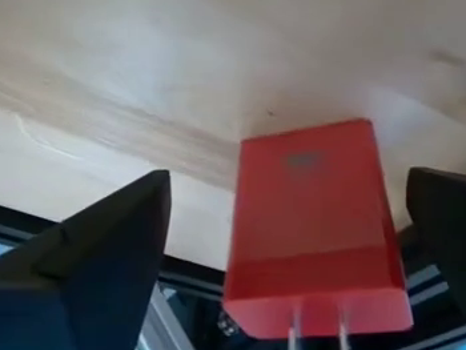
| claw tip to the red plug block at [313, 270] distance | 22 mm. |
